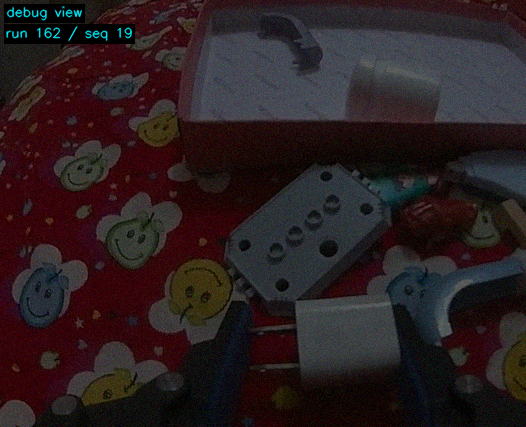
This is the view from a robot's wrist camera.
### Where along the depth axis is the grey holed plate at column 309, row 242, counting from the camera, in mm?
About 141 mm.

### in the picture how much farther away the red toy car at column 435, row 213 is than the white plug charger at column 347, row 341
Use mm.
About 48 mm.

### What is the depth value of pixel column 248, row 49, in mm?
About 252 mm.

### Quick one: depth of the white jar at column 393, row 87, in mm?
About 156 mm.

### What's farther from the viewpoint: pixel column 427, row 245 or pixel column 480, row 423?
Pixel column 427, row 245.

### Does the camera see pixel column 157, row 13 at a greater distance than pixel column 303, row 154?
Yep.

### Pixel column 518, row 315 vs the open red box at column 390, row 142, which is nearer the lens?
Pixel column 518, row 315.

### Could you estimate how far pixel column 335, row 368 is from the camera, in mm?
About 92 mm.

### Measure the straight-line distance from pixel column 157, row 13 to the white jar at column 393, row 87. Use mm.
About 307 mm.

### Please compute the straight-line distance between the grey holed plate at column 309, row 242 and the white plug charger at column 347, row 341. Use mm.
About 53 mm.

